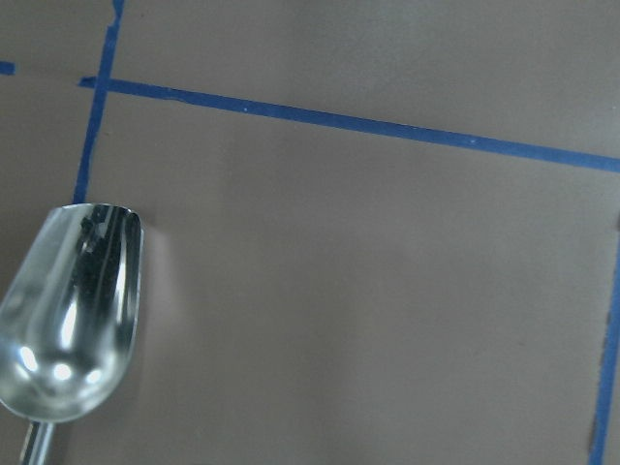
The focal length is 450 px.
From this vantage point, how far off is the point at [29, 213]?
About 345 millimetres

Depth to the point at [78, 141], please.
About 345 millimetres

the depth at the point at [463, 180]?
About 329 millimetres

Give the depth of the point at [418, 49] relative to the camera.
About 335 millimetres

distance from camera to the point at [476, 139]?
About 330 millimetres

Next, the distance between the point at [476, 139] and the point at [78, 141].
About 301 millimetres

